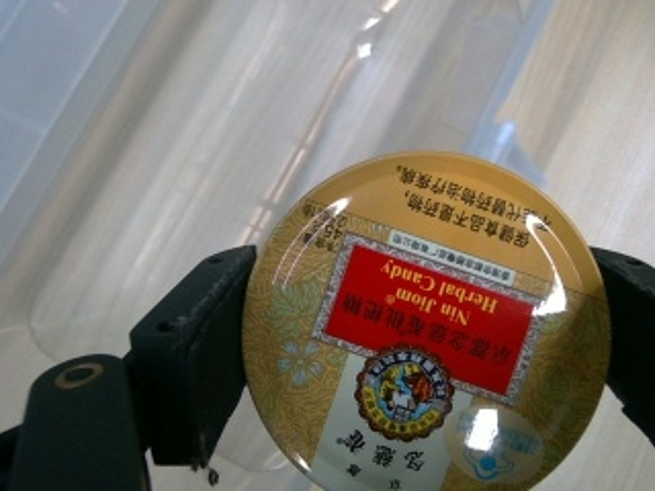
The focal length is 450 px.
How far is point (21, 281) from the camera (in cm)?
24.4
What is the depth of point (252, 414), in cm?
23.2
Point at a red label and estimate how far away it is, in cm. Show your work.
Pixel: (404, 303)
Edges: (338, 287), (520, 350)
Apparent size = √((520 − 338)² + (350 − 287)²) = 193 px
Actual size ≈ 3.4 cm
Distance = focal length × actual size ÷ apparent size = 450 × 3.4 ÷ 193 = 7.9 cm
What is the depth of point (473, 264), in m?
0.080
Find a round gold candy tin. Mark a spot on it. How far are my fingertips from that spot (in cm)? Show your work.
Where the fingertips would meet: pixel (416, 275), depth ≈ 11.4 cm
Round gold candy tin: pixel (428, 330), depth ≈ 7.9 cm
Ahead = object depth − fingertip depth = 7.9 − 11.4 = -3.5 cm
Right of the fingertips ≈ -0.1 cm
Down from the fingertips ≈ 0.8 cm
Straight-line distance = √(ahead² + right² + down²) = √((-3.5)² + (-0.1)² + 0.8²) = 3.6 cm
